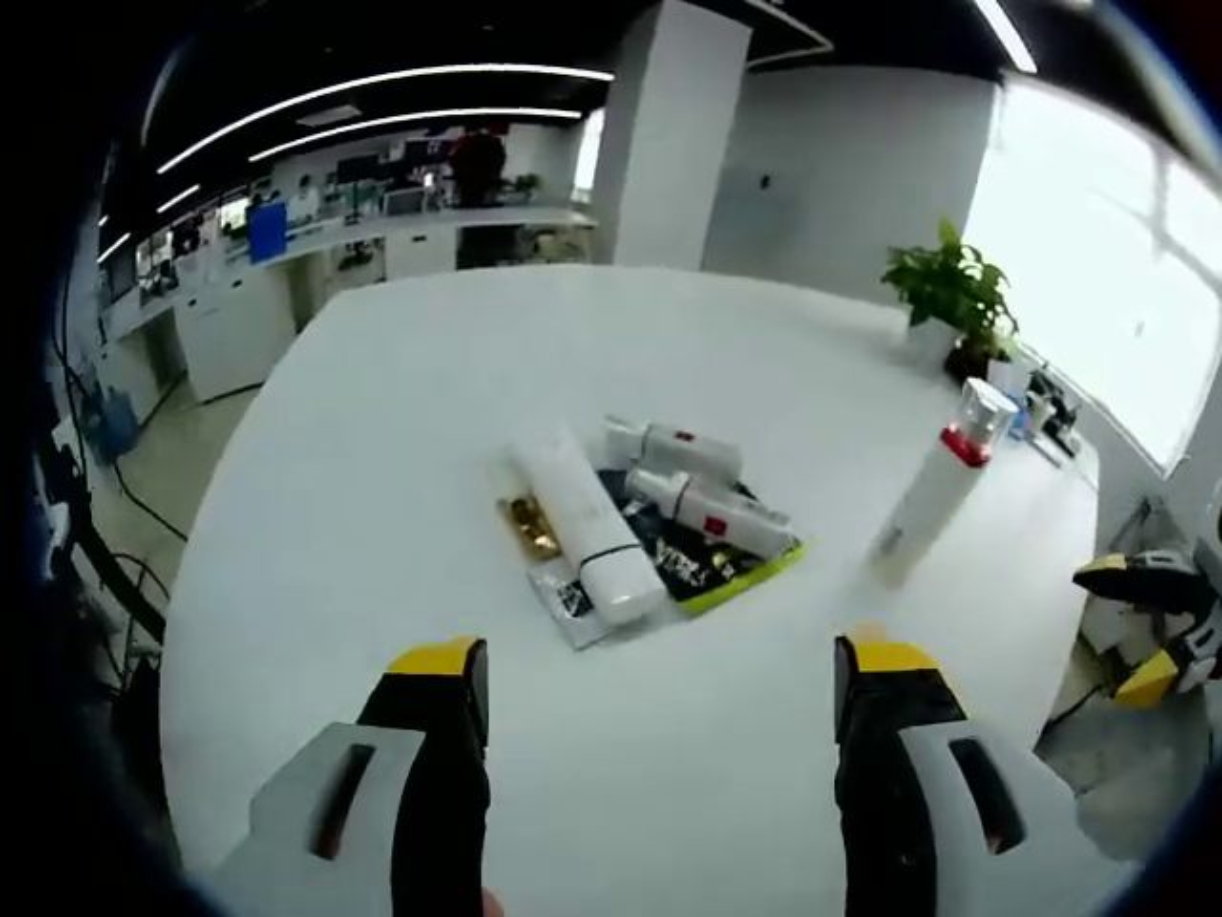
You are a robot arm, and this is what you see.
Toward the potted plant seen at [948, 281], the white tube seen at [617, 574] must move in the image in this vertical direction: up.
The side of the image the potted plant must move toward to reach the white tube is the left.
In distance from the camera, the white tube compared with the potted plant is closer.
